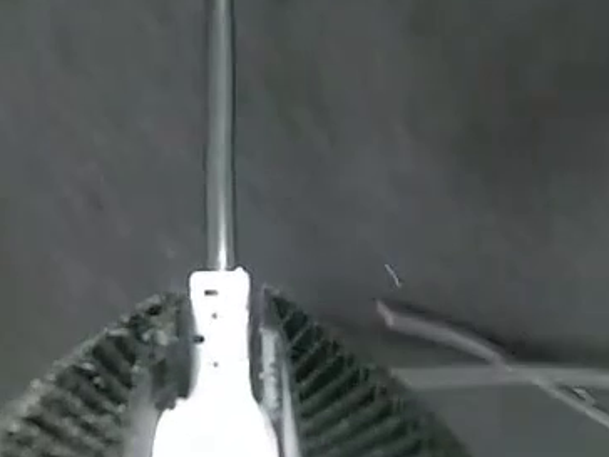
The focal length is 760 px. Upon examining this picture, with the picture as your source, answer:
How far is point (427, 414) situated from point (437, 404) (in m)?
0.143

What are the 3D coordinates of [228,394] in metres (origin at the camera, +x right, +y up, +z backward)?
(-0.013, -0.027, -0.126)

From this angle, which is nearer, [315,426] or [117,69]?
[315,426]

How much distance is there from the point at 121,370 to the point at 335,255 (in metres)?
0.108

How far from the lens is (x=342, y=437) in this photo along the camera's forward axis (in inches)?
3.83

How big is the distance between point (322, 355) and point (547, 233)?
0.111 metres

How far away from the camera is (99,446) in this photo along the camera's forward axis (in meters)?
0.094

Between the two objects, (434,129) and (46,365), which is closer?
(434,129)

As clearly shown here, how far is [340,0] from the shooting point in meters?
0.173

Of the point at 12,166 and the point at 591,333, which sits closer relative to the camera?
the point at 12,166

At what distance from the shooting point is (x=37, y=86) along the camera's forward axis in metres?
0.182

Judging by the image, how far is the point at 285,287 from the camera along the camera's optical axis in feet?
0.707

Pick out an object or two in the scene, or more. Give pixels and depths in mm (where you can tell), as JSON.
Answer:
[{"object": "held white plug", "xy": [214, 434], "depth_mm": 126}, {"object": "black cord", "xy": [220, 41]}]

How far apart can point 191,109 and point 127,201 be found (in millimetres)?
32

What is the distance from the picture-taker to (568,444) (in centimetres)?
24.8

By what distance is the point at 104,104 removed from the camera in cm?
18.5

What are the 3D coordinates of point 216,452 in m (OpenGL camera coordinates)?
(-0.015, -0.037, -0.126)

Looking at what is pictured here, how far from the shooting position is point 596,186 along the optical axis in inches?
7.88
